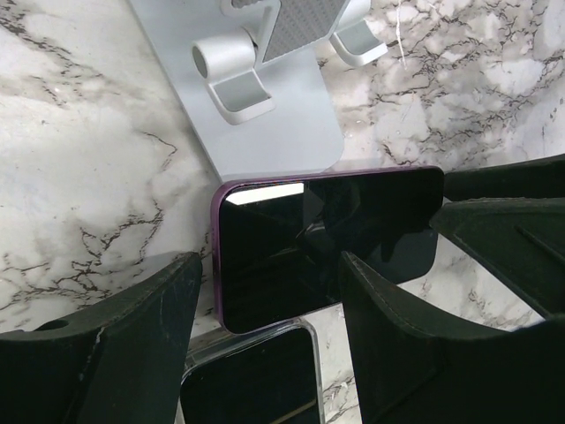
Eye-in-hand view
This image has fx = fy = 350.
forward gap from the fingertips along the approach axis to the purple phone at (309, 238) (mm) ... 17
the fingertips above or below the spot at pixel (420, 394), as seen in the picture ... above
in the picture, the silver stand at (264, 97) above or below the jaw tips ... above
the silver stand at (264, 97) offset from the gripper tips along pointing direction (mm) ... 15
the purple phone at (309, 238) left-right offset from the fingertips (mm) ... 18 right
